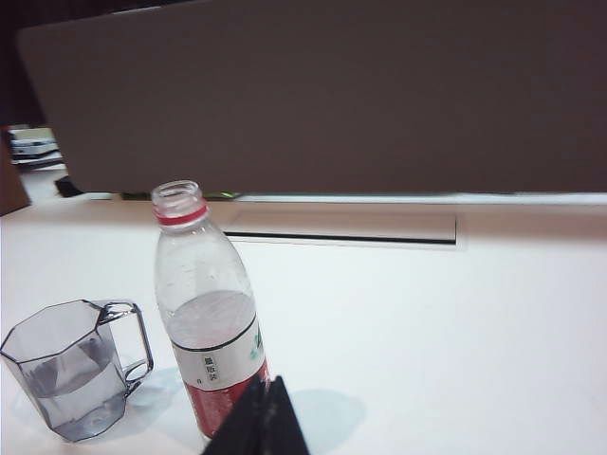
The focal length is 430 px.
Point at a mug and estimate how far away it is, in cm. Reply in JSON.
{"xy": [60, 353], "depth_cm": 33.5}
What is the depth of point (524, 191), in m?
0.672
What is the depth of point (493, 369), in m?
0.396
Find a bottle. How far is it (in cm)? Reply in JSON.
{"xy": [205, 300], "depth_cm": 27.3}
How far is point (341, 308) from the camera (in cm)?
50.2
